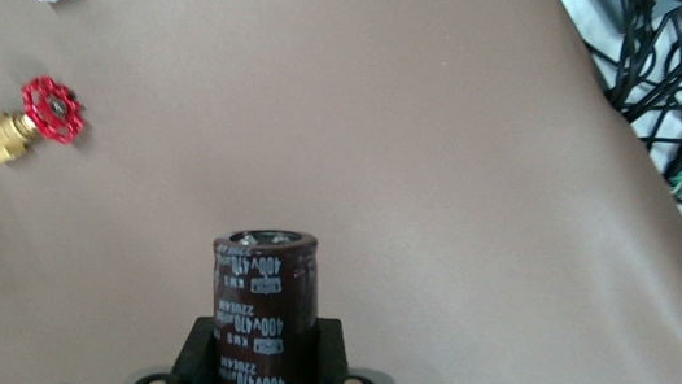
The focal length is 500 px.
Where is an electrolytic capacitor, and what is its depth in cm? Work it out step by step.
Location: (265, 299)
Edges: (216, 349), (317, 348)
Span in the image = √((317 - 216)² + (349 - 348)²) = 101 px
Real span ≈ 2.8 cm
Distance from the camera = focal length × real span / span in the image = 500 × 2.8 / 101 = 13.9 cm
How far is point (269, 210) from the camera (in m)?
0.434
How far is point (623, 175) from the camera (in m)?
0.474
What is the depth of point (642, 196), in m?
0.480
